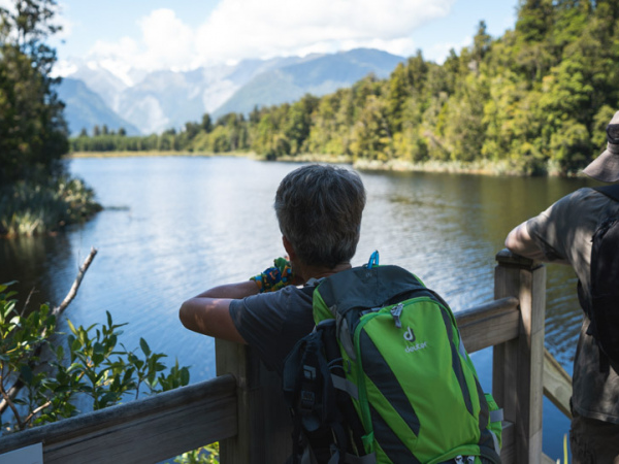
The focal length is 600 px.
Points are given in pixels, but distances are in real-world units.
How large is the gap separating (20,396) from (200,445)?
516 cm

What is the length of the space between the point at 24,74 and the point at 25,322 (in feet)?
72.1

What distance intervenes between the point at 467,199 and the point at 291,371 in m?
26.2

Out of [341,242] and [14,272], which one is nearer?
[341,242]

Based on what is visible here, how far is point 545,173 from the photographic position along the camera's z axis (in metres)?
41.3

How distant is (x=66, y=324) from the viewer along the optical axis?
898cm

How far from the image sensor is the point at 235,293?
1.56 metres

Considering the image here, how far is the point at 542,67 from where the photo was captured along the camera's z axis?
45604mm

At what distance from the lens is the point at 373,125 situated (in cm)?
6828

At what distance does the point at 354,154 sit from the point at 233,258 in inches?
2267

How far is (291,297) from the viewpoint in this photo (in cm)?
135

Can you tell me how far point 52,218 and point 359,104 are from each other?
6368 centimetres

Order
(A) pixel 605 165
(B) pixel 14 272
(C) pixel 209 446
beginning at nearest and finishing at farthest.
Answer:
1. (A) pixel 605 165
2. (C) pixel 209 446
3. (B) pixel 14 272

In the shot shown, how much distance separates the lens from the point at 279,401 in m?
1.47

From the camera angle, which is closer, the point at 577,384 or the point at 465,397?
the point at 465,397

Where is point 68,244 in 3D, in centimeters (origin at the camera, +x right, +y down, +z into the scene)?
(-625, 33, 1550)

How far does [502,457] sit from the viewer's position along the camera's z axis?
7.56 ft

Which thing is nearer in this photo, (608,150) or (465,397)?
(465,397)

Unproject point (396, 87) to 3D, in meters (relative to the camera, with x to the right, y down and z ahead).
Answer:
(9.93, -16.53, 69.16)

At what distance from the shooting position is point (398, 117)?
228ft

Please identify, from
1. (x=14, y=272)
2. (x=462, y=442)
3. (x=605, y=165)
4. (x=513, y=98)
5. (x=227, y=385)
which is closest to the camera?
(x=462, y=442)

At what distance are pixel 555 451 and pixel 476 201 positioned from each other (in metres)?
20.4

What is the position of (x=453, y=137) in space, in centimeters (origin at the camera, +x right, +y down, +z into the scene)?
(1267, -832, 5358)
